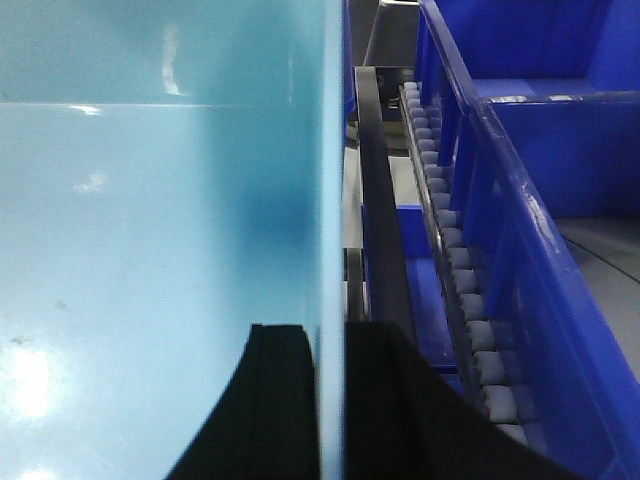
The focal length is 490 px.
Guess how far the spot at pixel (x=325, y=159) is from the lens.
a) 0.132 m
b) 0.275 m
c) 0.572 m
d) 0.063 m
a

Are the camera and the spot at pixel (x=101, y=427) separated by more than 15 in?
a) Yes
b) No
b

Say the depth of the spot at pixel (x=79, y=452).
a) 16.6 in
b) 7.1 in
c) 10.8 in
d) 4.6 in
b

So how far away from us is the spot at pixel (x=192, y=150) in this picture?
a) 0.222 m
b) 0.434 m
a

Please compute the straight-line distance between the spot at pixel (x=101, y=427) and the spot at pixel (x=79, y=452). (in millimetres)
10 mm

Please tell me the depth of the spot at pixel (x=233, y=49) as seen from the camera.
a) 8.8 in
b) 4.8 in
a

